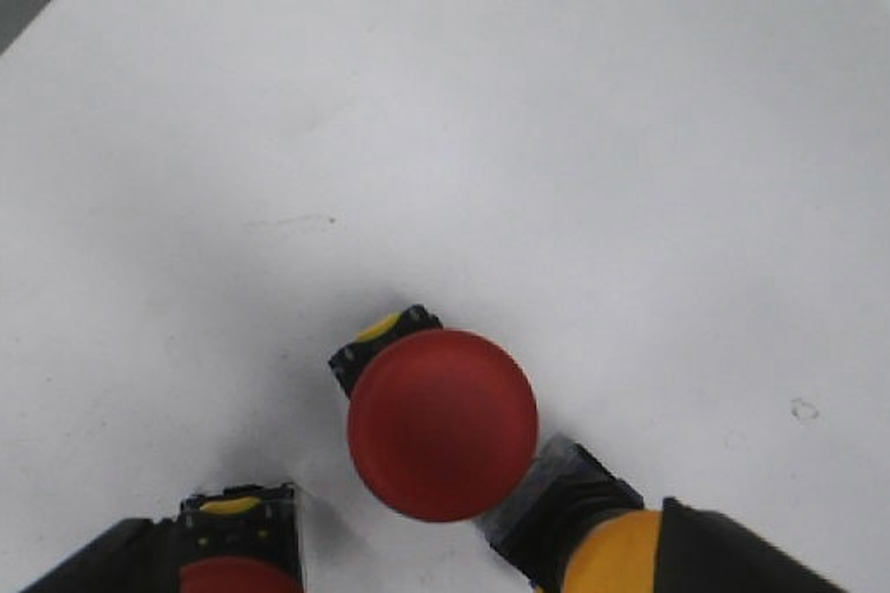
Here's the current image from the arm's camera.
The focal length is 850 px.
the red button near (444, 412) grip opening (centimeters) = 3.9
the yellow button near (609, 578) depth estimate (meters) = 0.178
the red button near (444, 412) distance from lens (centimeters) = 16.9
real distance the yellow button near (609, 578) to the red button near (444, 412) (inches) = 2.0
